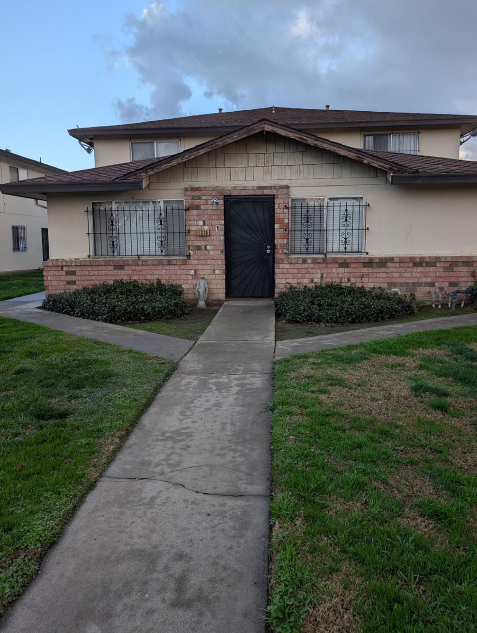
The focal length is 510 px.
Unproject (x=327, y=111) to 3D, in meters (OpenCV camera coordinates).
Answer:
(3.13, -7.24, 18.02)

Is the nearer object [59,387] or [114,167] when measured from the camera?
[59,387]

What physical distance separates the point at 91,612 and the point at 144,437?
1.88m

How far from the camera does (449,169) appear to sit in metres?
11.1

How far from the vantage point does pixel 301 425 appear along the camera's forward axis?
4.18 meters

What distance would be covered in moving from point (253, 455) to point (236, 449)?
0.17 meters

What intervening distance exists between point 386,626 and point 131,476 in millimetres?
1935

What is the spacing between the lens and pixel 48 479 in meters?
3.36

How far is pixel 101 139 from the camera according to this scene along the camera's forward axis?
16.5 metres

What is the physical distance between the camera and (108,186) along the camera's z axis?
36.2 feet

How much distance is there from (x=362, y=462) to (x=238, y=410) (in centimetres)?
144

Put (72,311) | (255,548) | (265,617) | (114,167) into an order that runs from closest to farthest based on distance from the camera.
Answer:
(265,617)
(255,548)
(72,311)
(114,167)

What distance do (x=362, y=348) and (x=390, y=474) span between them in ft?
11.7

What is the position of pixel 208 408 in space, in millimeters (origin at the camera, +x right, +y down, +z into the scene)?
(-282, 853, 4758)

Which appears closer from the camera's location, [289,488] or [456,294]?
[289,488]

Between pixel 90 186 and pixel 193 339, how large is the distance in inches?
205

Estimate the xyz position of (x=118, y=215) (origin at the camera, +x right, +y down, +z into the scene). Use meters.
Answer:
(-2.80, -2.36, 11.94)

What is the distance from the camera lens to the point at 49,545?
274 cm

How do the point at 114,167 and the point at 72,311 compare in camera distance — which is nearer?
the point at 72,311

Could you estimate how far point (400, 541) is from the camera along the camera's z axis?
2.64 metres

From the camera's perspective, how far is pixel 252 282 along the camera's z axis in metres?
11.8

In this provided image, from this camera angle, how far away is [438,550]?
101 inches

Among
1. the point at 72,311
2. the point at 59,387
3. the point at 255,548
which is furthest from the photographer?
the point at 72,311
